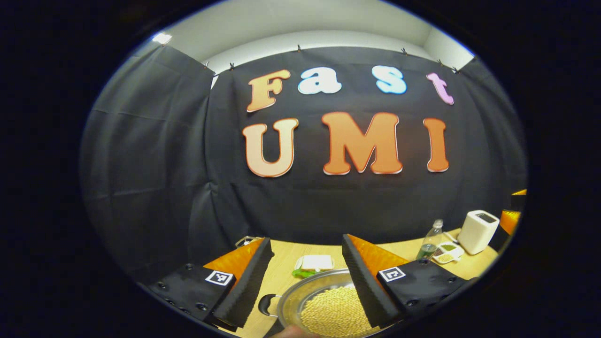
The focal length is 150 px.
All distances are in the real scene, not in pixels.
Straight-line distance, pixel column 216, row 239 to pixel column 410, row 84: 1.509 meters.
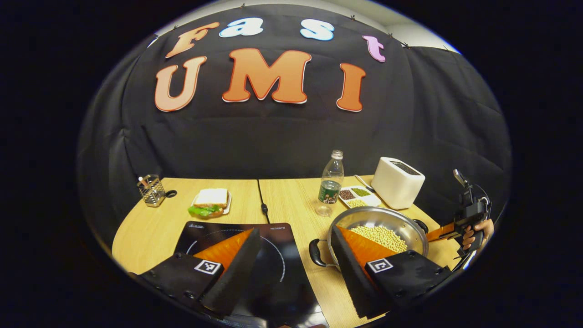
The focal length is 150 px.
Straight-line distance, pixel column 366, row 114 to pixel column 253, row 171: 0.656 meters.
